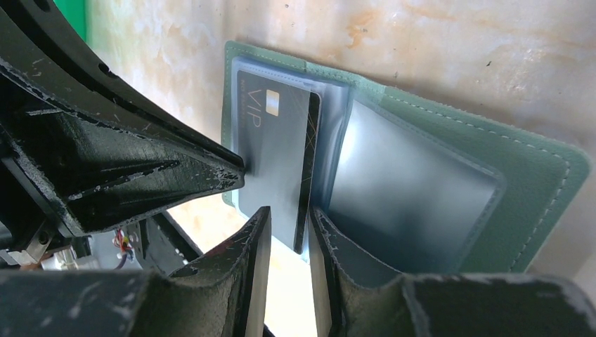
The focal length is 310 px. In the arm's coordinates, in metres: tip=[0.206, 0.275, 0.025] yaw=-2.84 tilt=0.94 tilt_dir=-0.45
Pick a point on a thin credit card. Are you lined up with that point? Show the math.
Thin credit card: at (276, 112)
Spot straight below the gripper: (294, 210)
Gap right in the image ≈ -0.008 m
Gap up in the image ≈ 0.048 m
Image right, in the arm's axes = (cos(yaw), sin(yaw)) = (cos(-2.84), sin(-2.84)) = (-0.955, -0.297)
Image up, in the arm's axes = (-sin(yaw), cos(yaw)) = (0.297, -0.955)
Move = gap right × image right + gap up × image up = -0.008 × (-0.955, -0.297) + 0.048 × (0.297, -0.955) = (0.022, -0.043) m
New position = tip + move = (0.206, 0.275) + (0.022, -0.043) = (0.228, 0.232) m
Distance to move = √(0.022² + (-0.043)²) = 0.048 m
Lined up (within 0.02 m)? 0.048 ≥ 0.02, so no
